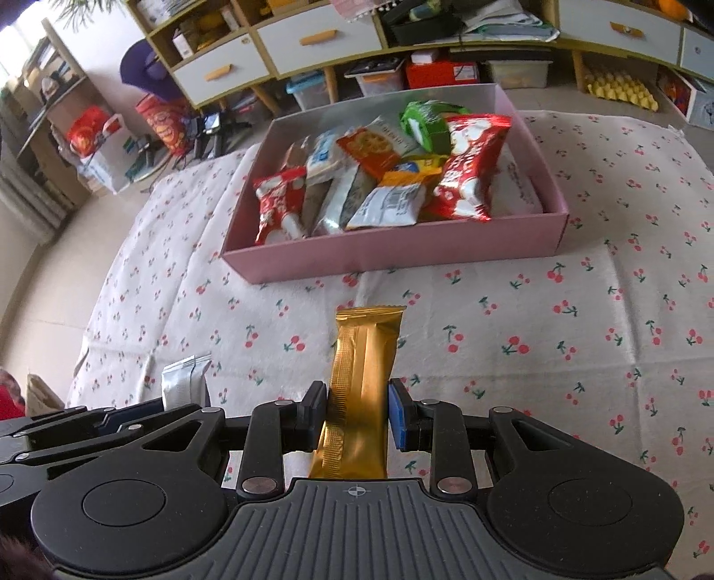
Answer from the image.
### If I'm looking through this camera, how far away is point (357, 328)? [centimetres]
About 15 cm.

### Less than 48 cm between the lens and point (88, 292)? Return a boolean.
False

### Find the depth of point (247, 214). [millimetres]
268 mm or so.

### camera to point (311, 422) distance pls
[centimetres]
Roughly 10 cm.

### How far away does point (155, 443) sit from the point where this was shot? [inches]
About 3 in.

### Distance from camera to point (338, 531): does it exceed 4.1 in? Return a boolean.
False

